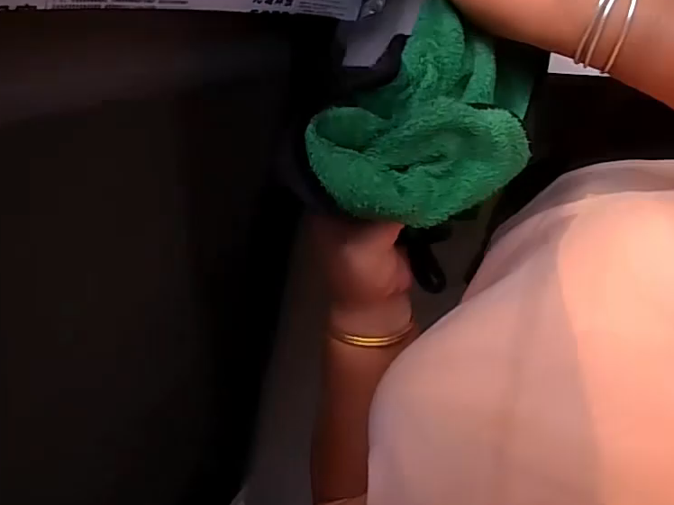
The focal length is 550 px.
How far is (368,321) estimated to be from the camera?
1.172 feet

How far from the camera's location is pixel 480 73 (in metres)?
0.318

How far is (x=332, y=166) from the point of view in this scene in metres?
0.250

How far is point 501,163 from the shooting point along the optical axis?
26.5 centimetres

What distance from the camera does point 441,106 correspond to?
255 mm

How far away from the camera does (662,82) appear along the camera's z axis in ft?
0.837

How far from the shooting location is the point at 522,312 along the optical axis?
0.269 m

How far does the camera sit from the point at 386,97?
284 mm

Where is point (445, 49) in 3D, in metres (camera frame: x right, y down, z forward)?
(0.062, -0.120, 0.306)

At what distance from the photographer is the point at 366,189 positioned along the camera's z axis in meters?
0.254
